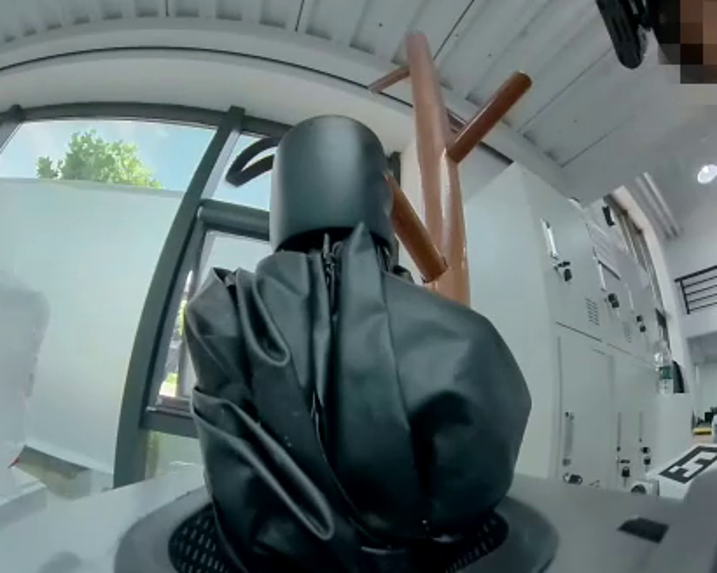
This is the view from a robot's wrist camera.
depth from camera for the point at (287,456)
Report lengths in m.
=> 0.058 meters.
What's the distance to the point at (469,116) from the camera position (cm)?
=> 136.4 centimeters.
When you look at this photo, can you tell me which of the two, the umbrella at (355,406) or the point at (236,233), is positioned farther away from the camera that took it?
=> The point at (236,233).
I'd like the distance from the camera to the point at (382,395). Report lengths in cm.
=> 6.3 centimeters.
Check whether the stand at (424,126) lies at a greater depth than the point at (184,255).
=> No.
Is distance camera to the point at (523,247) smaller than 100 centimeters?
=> Yes.
